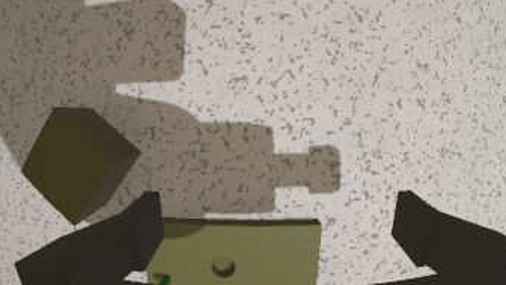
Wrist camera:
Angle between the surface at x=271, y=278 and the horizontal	0°
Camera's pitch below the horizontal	84°
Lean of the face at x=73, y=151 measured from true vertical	90°
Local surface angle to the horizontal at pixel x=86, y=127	89°
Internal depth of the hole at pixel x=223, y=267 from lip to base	1cm
